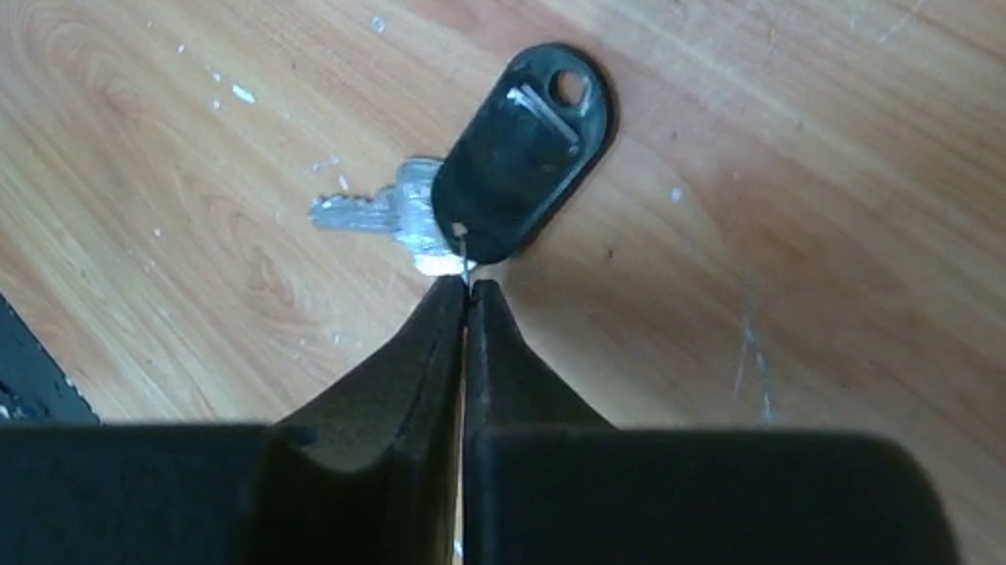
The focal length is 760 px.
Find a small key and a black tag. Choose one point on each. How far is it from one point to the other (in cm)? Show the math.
Small key: pixel (400, 212), depth: about 16.2 cm
Black tag: pixel (543, 126), depth: about 12.9 cm
Offset across the image: about 3.2 cm
Depth offset = 16.2 - 12.9 = 3.3 cm
Distance = sqrt(offset across the image^2 + depth offset^2) = sqrt(3.2^2 + 3.3^2) = 4.6 cm
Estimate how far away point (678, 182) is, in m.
0.122
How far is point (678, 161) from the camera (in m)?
0.121
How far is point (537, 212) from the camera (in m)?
0.137
